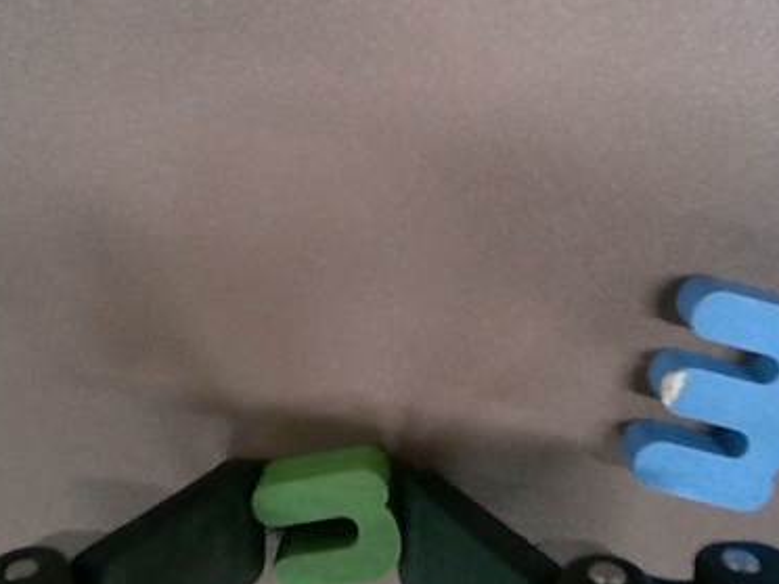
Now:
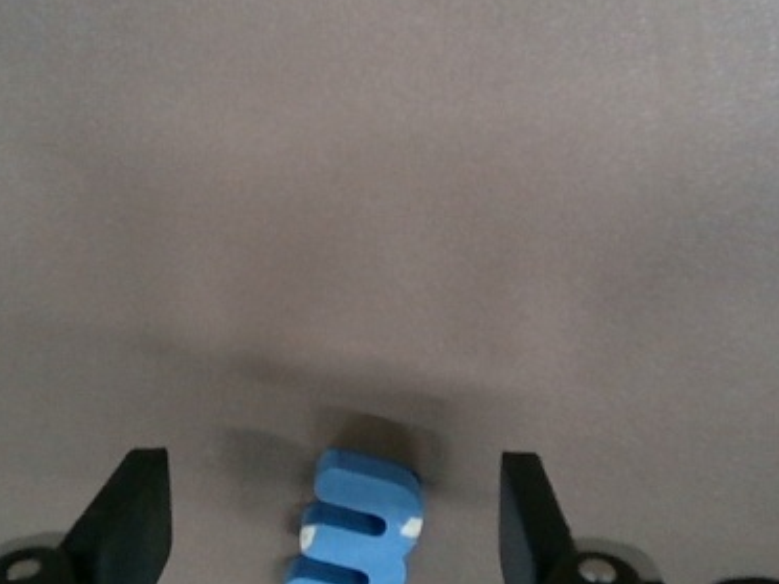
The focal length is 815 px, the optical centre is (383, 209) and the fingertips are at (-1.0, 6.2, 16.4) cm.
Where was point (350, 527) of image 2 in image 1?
[732, 372]
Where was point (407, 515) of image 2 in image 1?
out of view
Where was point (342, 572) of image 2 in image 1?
[715, 433]
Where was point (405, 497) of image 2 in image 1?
out of view
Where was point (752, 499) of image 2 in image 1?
out of view
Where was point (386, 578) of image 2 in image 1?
[771, 441]
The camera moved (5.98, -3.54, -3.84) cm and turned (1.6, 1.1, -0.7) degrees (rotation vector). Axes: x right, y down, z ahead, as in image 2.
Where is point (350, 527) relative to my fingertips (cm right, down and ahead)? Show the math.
Same point in image 1: (732, 372)
Lens distortion: small
Corrected for the turn = (732, 372) rotated by (-1.6, -1.1, 0.7) degrees = (714, 399)
Disparity in x = 714 − 350 = 364 px
Pixels from centre = 714 − 383 = 331 px
Depth = (focal length × move right − pixels from centre × move ahead) / disparity = (815 × 5.98 − 331 × (-3.84)) / 364 = (4873.7 − (-1271.04)) / 364 = 6144.74 / 364 = 16.9 cm
Right of the camera = (x − centre x) × depth / focal length = (350 − 383) × 16.9 / 815 = -0.7 cm
Down from the camera = (y − centre y) × depth / focal length = (527 − 209) × 16.9 / 815 = 6.6 cm
Offset = (right, down, depth) − fingertips = (-0.7, 6.6, 16.9) − (-1.0, 6.2, 16.4) = (0.3, 0.4, 0.5) cm
Is that point where the fingertips would close? yes
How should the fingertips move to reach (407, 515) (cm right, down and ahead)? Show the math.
Same point in image 1: out of view, so can't triangulate
Depth by eye ≈ 16.6 cm
Right of the camera = (x − centre x) × depth / focal length = (407 − 383) × 16.6 / 815 = 0.5 cm
Down from the camera = (y − centre y) × depth / focal length = (515 − 209) × 16.6 / 815 = 6.2 cm
Offset = (right, down, depth) − fingertips = (0.5, 6.2, 16.6) − (-1.0, 6.2, 16.4) = (1.5, 0.0, 0.2) cm
Is that point where the fingertips would close? yes
